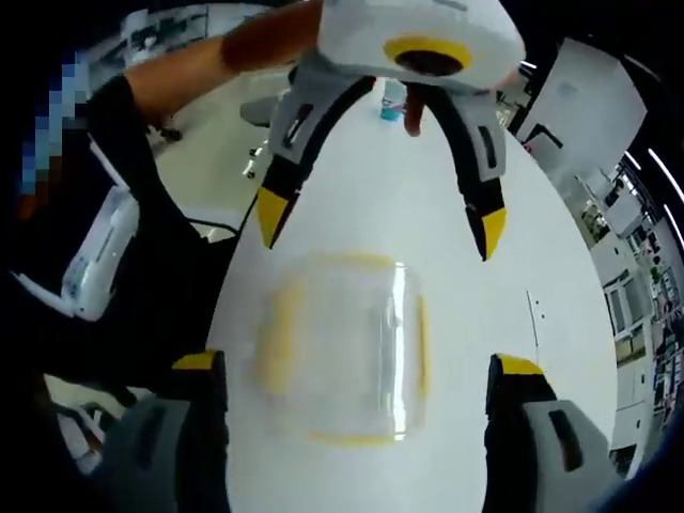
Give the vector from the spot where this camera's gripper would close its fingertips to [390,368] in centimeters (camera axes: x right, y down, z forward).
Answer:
(3.7, 8.8, 14.2)

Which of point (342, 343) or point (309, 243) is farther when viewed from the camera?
point (309, 243)

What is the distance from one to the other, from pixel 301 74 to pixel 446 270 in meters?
0.36

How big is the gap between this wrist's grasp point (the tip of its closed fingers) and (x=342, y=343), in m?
0.16

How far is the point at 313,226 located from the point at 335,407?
0.28m

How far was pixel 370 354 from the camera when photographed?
0.905 ft

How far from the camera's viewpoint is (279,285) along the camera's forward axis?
1.005ft

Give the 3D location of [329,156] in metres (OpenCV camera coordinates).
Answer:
(-0.056, -0.241, 0.488)

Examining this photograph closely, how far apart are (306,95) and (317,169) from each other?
1.260 ft

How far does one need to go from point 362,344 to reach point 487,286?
0.26m

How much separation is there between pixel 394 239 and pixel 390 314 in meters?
0.14

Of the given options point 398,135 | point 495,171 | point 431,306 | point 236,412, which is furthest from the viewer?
point 398,135

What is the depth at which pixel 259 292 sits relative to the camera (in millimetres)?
296

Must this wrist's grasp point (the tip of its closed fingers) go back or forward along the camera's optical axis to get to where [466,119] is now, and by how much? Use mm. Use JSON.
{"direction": "back", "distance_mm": 34}

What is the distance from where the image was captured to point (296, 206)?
1.274 ft

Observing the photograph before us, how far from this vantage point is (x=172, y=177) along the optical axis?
1.39 m

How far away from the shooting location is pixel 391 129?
625mm

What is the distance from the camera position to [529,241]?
1.532 ft

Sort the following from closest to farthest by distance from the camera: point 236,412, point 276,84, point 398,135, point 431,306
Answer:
1. point 236,412
2. point 431,306
3. point 398,135
4. point 276,84

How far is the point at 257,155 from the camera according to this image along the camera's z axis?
1.62 m

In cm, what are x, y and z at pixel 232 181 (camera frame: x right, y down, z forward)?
(-91.1, -58.8, 144.2)

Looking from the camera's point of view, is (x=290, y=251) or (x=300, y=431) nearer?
(x=300, y=431)

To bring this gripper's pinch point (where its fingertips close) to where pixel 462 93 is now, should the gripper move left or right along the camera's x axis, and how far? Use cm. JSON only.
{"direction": "right", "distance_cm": 4.6}

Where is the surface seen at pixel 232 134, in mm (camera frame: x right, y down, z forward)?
(-1234, -1275, 1786)

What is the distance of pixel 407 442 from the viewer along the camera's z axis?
0.703 ft

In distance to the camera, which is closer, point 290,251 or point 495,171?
point 495,171

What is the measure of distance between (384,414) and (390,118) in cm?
81.4
